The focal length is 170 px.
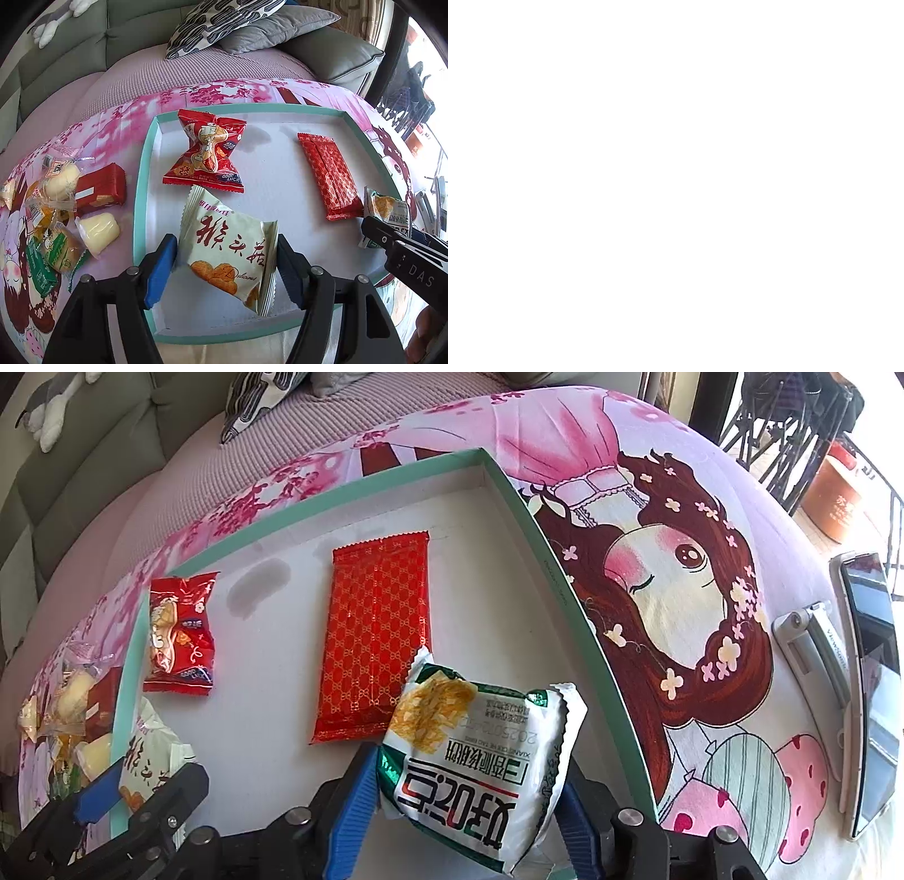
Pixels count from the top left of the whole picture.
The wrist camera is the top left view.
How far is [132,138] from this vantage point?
8.20 inches

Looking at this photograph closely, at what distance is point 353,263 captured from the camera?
12.6 centimetres

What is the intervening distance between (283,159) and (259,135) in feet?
0.148

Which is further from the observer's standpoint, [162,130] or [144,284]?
[162,130]

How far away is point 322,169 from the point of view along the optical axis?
165 mm

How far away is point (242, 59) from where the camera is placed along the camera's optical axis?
330 millimetres

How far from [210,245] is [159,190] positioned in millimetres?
94

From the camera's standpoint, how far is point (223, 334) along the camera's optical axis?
0.090 m

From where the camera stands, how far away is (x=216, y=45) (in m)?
0.360

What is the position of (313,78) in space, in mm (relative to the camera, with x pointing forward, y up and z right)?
(350, 314, 249)

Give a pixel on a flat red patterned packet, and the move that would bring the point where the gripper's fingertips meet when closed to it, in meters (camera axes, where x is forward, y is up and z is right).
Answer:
[330,179], offset (0.028, 0.049, 0.116)

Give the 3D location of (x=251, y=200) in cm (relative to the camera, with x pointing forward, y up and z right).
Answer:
(16.1, -0.8, 2.7)

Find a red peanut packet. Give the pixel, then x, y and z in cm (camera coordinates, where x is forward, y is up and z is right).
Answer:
[207,151], at (13.7, 3.4, -1.3)

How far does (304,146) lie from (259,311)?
7.20 inches

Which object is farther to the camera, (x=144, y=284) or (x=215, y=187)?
(x=215, y=187)

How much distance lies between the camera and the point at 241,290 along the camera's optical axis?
9.1cm

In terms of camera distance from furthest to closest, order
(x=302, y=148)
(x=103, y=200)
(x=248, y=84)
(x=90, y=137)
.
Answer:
(x=248, y=84), (x=90, y=137), (x=302, y=148), (x=103, y=200)

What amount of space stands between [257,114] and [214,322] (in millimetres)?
235

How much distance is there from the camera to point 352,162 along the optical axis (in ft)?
0.608
